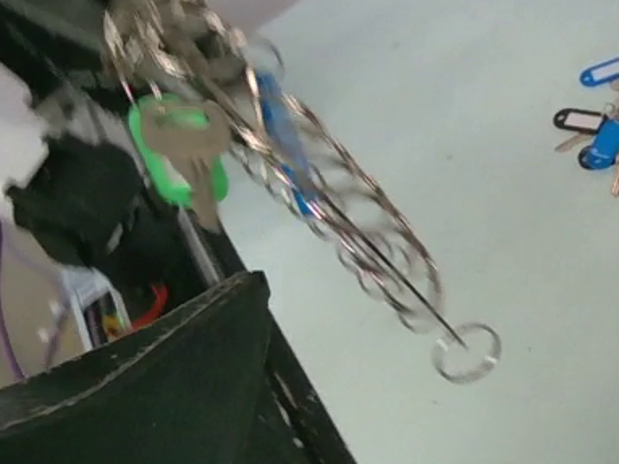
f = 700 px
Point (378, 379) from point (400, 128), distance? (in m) About 0.239 m.
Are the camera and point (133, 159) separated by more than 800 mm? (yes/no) No.
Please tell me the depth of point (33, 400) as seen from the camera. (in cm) About 8.7 cm.
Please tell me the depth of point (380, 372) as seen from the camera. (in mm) About 502 mm.
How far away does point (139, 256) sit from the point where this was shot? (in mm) About 609 mm.
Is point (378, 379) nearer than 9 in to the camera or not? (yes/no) No.
